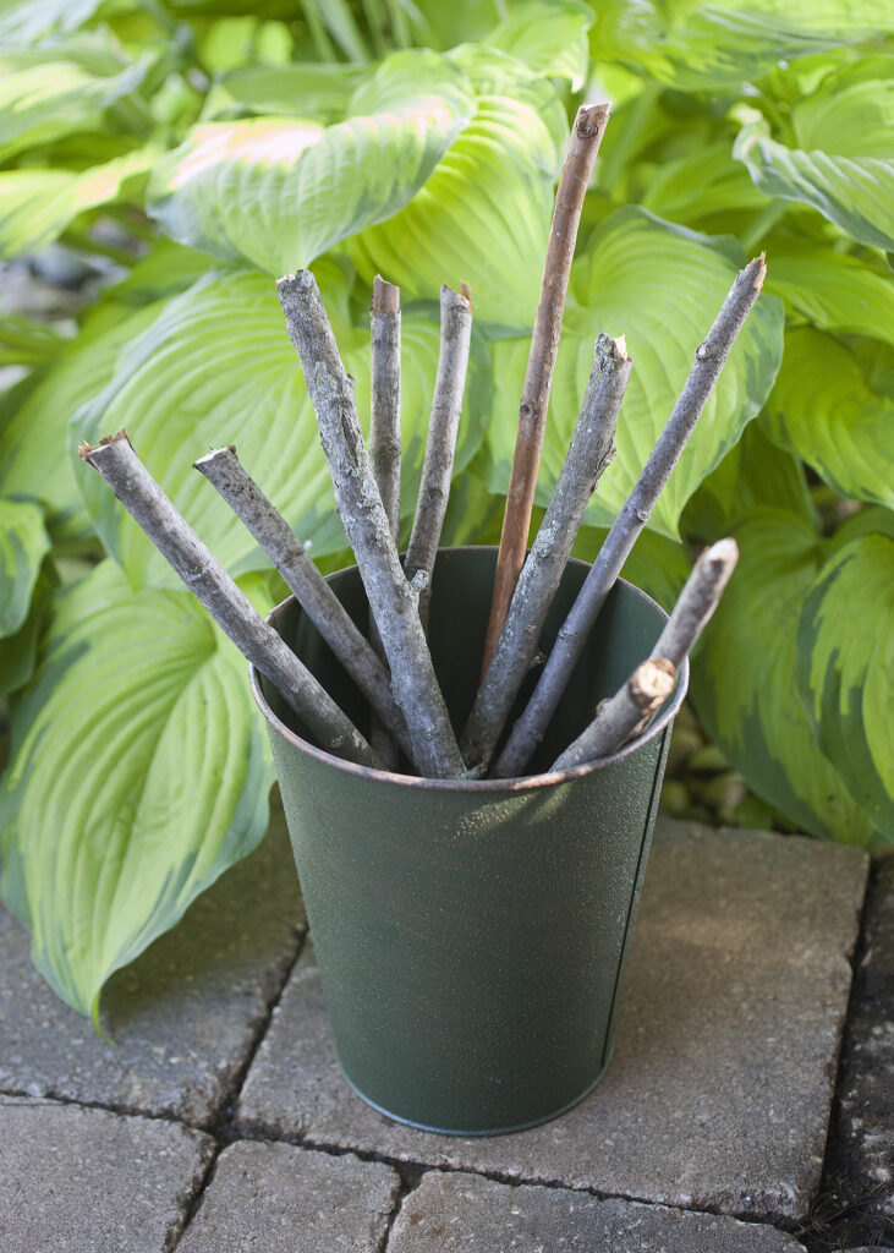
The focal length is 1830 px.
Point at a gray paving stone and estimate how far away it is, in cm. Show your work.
Position in the image: (674, 1041)
Opposite edges: (248, 1127), (849, 981)
Size in pixels = sqrt((849 - 248)**2 + (1127 - 981)**2) = 618 px
True size ~ 31.9 cm
Distance from the camera = focal length * true size / size in pixels = 1830 * 31.9 / 618 = 94.5 cm
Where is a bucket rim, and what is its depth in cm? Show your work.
Position in the image: (473, 784)
Opposite edges: (267, 721), (676, 710)
Size in pixels = sqrt((676 - 267)**2 + (721 - 710)**2) = 409 px
True size ~ 17.0 cm
Distance from the camera = focal length * true size / size in pixels = 1830 * 17.0 / 409 = 76.1 cm
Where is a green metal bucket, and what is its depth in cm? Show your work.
Position in the image: (472, 879)
Opposite edges: (462, 1134), (487, 548)
Size in pixels = sqrt((487 - 462)**2 + (1134 - 548)**2) = 587 px
True size ~ 26.7 cm
Distance from the camera = focal length * true size / size in pixels = 1830 * 26.7 / 587 = 83.2 cm
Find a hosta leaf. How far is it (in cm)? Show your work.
Position in the image: (251, 410)
Opposite edges: (77, 466), (483, 354)
Size in pixels = sqrt((483 - 77)**2 + (466 - 354)**2) = 421 px
True size ~ 22.4 cm
Distance from the camera = focal length * true size / size in pixels = 1830 * 22.4 / 421 = 97.4 cm
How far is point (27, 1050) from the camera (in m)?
0.969
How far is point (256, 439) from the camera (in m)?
0.961
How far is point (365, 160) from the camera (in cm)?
95.7
